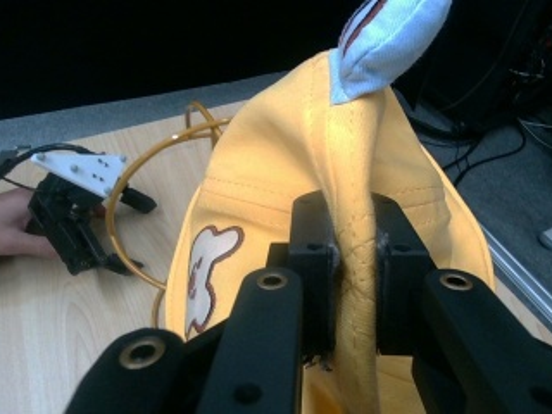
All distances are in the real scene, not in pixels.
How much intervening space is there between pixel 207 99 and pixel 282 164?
4.910ft

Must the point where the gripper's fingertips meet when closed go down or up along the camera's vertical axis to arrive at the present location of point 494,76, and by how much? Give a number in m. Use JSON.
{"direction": "up", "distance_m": 0.477}

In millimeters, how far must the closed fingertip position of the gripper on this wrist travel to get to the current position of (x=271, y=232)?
28

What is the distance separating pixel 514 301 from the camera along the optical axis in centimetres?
44.6

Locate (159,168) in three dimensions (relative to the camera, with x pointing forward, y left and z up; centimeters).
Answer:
(56.9, 17.0, 5.7)

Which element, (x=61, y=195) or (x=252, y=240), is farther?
(x=61, y=195)

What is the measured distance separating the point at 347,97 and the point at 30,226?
1.445 ft

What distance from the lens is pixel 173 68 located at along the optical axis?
4.799ft

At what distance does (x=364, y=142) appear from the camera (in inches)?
3.47

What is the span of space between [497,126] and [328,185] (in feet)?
6.218

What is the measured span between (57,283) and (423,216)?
43.5 centimetres

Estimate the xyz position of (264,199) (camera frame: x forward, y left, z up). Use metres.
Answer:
(0.134, 0.004, 0.003)

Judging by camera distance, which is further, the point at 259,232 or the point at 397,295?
the point at 259,232

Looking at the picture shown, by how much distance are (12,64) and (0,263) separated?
105.6 centimetres

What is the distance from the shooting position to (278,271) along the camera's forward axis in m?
0.076

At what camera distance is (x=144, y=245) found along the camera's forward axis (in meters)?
0.479

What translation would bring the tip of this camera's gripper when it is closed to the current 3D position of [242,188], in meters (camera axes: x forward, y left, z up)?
(0.029, 0.030, 0.013)

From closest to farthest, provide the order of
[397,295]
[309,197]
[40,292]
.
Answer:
[397,295], [309,197], [40,292]

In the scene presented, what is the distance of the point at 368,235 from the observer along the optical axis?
8.4cm

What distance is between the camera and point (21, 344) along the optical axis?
396mm

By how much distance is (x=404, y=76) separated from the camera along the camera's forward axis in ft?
5.374

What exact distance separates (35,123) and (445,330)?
1.631 m

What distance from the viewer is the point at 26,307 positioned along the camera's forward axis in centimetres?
42.1

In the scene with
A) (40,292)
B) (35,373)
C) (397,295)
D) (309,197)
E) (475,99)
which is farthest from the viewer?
(475,99)

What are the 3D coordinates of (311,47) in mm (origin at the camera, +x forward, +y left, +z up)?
(1642, -159, 704)

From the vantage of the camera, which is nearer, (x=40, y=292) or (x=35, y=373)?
(x=35, y=373)

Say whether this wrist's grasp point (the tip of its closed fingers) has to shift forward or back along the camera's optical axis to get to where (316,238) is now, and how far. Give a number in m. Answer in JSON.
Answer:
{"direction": "back", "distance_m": 0.027}
